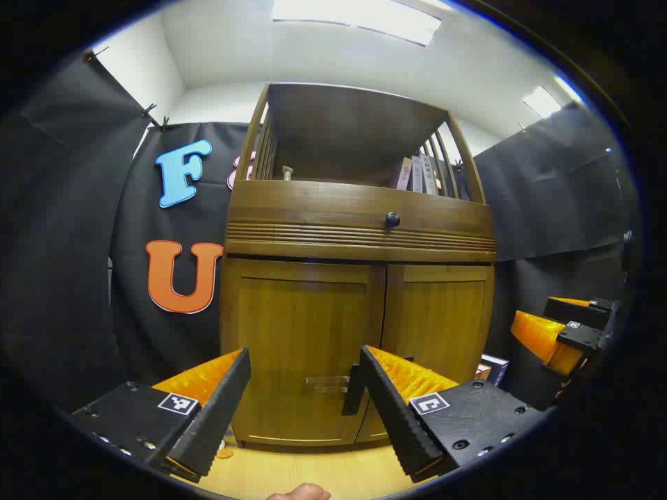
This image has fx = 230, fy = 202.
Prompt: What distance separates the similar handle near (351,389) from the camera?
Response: 28.1 centimeters

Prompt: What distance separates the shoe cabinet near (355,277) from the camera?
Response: 32.9 centimeters

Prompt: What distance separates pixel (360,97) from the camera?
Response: 50.7 centimeters

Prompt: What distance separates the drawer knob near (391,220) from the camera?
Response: 33.9 centimeters

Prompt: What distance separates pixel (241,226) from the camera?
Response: 30.8 centimeters

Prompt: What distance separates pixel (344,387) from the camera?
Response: 30.5 centimeters

